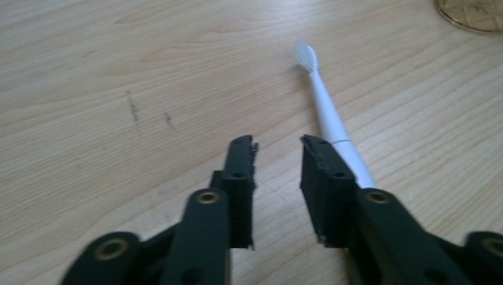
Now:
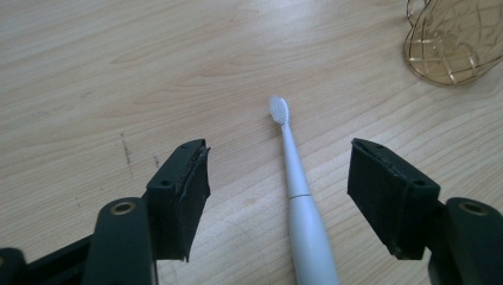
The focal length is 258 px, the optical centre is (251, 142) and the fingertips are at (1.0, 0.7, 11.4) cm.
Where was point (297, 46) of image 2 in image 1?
[317, 2]
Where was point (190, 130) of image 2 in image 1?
[205, 85]
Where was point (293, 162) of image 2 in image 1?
[327, 108]
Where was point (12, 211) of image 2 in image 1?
[0, 175]
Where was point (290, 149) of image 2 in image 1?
[321, 94]
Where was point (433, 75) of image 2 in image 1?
[473, 21]
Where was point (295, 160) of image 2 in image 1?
[330, 106]
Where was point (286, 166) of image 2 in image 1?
[318, 115]
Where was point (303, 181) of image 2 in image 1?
[341, 128]
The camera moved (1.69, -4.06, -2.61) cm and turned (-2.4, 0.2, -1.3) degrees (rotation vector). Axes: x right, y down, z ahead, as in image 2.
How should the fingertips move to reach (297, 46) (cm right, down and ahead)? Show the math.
Match in image 1: (317, 2)
Lens distortion: small
Without the rotation = (317, 2) rotated by (2.4, -0.2, 1.3) degrees = (321, -11)
Shift in y = -11 - 46 = -57 px
Pixels from centre = -11 - 142 = -153 px
Depth = (focal length × move down - pixels from centre × move ahead) / shift = (258 × (-4.06) - (-153) × (-2.61)) / (-57) = (-1047.48 - 399.33) / (-57) = -1446.81 / (-57) = 25.4 cm
Right of the camera = (x - centre x) × depth / focal length = (297 - 251) × 25.4 / 258 = 4.5 cm
Down from the camera = (y - centre y) × depth / focal length = (46 - 142) × 25.4 / 258 = -9.5 cm
From the fingertips = (right, down, depth) - fingertips = (4.5, -9.5, 25.4) - (1.0, 0.7, 11.4) = (3.5, -10.2, 14.0) cm
Between the fingers? no
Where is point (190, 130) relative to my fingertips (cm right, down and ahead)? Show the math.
Match in image 1: (205, 85)
Lens distortion: small
Without the rotation = (205, 85) rotated by (2.4, -0.2, 1.3) degrees = (205, 72)
Shift in y = 72 - 130 = -58 px
Pixels from centre = 72 - 142 = -70 px
Depth = (focal length × move down - pixels from centre × move ahead) / shift = (258 × (-4.06) - (-70) × (-2.61)) / (-58) = (-1047.48 - 182.7) / (-58) = -1230.18 / (-58) = 21.2 cm
Right of the camera = (x - centre x) × depth / focal length = (190 - 251) × 21.2 / 258 = -5.0 cm
Down from the camera = (y - centre y) × depth / focal length = (130 - 142) × 21.2 / 258 = -1.0 cm
From the fingertips = (right, down, depth) - fingertips = (-5.0, -1.0, 21.2) - (1.0, 0.7, 11.4) = (-6.0, -1.7, 9.8) cm
Between the fingers? no
